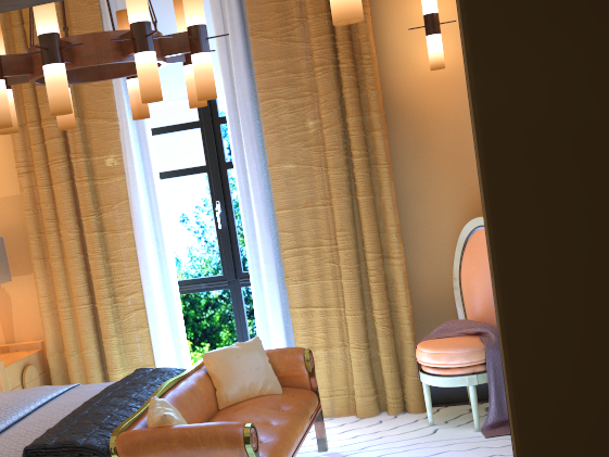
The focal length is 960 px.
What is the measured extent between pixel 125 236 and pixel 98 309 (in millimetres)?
514

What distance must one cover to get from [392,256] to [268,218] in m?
0.80

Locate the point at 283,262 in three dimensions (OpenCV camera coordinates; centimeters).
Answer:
(-13, 21, 604)

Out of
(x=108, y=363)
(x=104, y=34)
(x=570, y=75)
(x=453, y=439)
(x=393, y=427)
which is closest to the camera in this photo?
(x=570, y=75)

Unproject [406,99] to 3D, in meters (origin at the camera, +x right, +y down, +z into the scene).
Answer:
(0.62, -0.78, 5.94)

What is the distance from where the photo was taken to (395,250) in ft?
19.1

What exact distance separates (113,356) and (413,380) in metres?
1.93

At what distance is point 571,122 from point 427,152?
4821mm

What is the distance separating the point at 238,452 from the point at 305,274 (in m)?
2.26

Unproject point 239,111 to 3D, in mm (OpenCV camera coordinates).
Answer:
(-404, -722, 5959)

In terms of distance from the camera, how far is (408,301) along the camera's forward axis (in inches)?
230

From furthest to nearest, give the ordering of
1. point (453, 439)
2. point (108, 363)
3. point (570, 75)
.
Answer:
point (108, 363) → point (453, 439) → point (570, 75)

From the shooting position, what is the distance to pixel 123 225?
243 inches

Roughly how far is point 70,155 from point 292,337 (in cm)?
186

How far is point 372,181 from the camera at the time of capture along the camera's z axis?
5.88 metres

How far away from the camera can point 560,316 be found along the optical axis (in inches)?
46.5

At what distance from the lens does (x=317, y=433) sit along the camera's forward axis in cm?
534

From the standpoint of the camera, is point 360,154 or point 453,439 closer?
point 453,439

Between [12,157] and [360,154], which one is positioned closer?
[360,154]

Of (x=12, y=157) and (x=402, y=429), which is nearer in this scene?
(x=402, y=429)

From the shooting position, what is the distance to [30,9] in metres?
4.31

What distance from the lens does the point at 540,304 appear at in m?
1.18

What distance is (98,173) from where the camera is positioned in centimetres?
616
